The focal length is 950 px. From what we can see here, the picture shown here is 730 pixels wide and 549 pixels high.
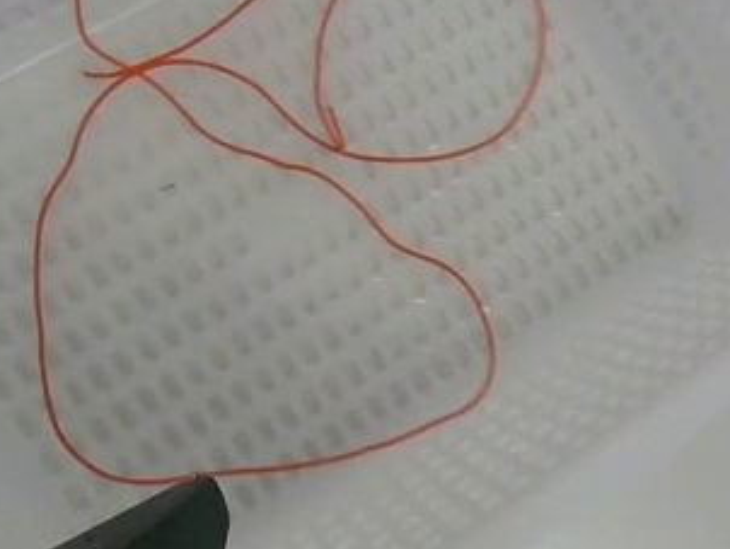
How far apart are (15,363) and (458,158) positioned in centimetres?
17.8

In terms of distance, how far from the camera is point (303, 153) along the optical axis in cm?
37.5

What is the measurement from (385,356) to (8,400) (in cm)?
13.3

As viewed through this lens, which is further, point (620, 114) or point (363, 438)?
point (620, 114)

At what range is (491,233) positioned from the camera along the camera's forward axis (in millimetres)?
372

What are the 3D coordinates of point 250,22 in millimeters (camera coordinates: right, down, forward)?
(-42, -94, 384)

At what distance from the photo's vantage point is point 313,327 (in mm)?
360

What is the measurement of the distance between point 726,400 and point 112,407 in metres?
0.213

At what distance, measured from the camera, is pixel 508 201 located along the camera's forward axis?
375 mm

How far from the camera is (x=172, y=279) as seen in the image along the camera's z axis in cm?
36.2

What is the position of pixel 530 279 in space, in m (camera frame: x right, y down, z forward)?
(0.065, 0.002, 0.369)

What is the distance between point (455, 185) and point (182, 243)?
0.343ft

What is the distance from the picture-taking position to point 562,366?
13.49 inches

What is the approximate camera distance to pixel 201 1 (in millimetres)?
384

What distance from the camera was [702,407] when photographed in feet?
0.857

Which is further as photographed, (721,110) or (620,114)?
(620,114)

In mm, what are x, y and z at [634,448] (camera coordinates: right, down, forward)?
(75, 48, 257)

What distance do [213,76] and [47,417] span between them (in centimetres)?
13.9

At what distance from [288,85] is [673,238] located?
16.2 cm

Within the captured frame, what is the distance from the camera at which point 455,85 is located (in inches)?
15.11
